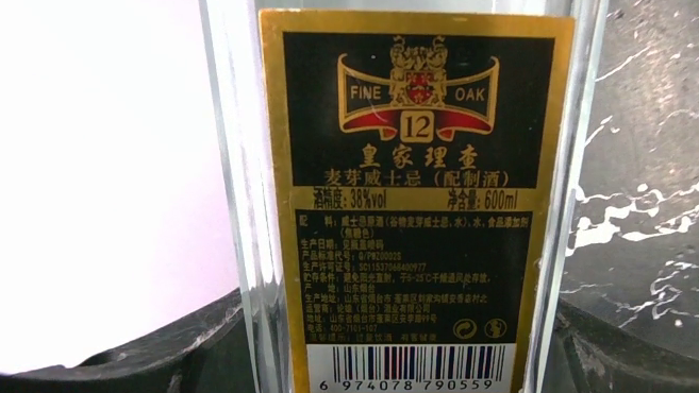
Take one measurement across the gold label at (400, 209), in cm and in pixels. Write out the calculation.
True span ≈ 4.4 cm
Edge pixels: (278, 208), (546, 211)
Span in pixels = √((546 − 278)² + (211 − 208)²) = 268 px
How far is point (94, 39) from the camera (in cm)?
51.6
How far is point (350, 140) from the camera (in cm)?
7.0
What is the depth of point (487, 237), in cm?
7.8
